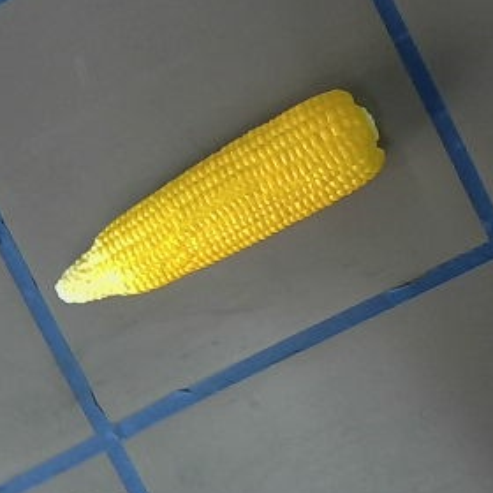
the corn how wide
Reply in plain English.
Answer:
The real width of the corn is roughly 1.8 in.
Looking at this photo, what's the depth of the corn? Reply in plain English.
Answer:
The camera is separated from the corn by 15.5 in.
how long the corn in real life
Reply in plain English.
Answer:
From one end to the other, the corn is roughly 7.4 in.
